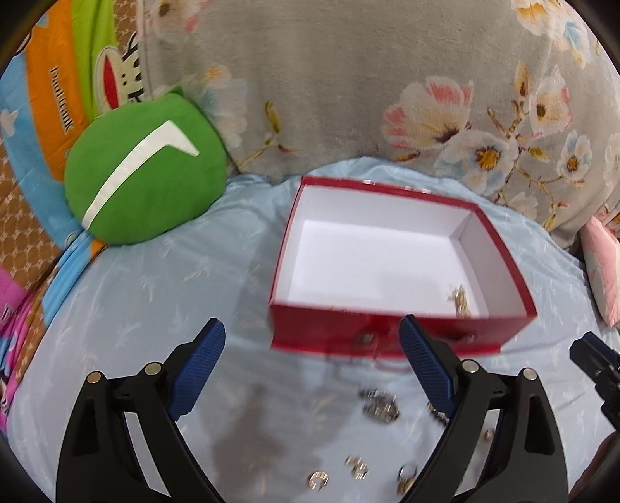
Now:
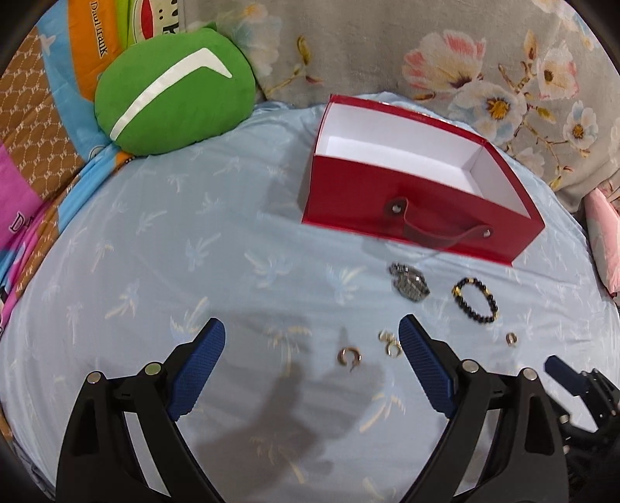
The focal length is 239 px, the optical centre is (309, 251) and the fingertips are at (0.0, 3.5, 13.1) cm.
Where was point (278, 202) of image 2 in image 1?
[247, 320]
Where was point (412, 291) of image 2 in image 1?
[382, 416]
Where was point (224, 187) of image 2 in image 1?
[194, 298]
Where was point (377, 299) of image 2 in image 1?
[346, 427]
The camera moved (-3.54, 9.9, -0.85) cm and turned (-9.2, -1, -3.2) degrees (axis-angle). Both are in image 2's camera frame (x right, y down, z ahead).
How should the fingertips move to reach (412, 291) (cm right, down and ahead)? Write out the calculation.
Same point in image 1: (382, 416)
Lens distortion: too large to triangulate
Estimated depth ~ 22.3 cm
Right of the camera ~ 10.3 cm
Down from the camera ~ 4.0 cm
Offset = (right, down, depth) - fingertips = (10.3, 4.0, 22.3) - (0.0, 3.5, 13.1) = (10.3, 0.5, 9.2) cm
Between the fingers? no
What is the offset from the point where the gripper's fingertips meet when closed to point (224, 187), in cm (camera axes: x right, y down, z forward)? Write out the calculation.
Same point in image 1: (194, 298)
Lens distortion: too large to triangulate
Estimated depth ~ 31.6 cm
Right of the camera ~ -12.2 cm
Down from the camera ~ -9.1 cm
Offset = (right, down, depth) - fingertips = (-12.2, -9.1, 31.6) - (0.0, 3.5, 13.1) = (-12.2, -12.6, 18.5) cm
Between the fingers? no
